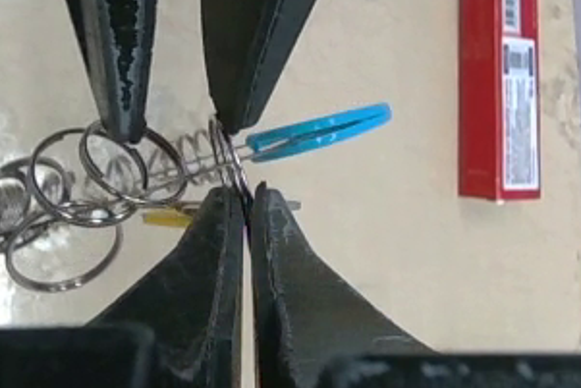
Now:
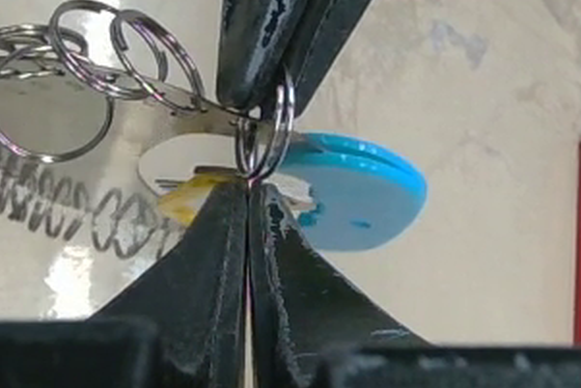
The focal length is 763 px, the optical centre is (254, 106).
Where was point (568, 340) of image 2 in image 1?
[452, 179]
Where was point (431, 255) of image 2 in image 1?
[315, 109]
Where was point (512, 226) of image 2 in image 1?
[394, 70]
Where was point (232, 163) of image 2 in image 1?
moved
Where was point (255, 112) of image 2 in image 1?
moved
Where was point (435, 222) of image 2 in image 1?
[316, 76]
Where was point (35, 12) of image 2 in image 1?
out of view
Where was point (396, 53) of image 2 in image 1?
out of view
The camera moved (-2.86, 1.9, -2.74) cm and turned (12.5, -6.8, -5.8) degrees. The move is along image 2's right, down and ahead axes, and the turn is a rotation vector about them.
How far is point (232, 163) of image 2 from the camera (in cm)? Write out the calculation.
Same point in image 1: it moved, so can't triangulate
Estimated depth ≈ 15.3 cm
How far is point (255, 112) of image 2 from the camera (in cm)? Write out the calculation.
Same point in image 1: it moved, so can't triangulate
Estimated depth ≈ 13.8 cm
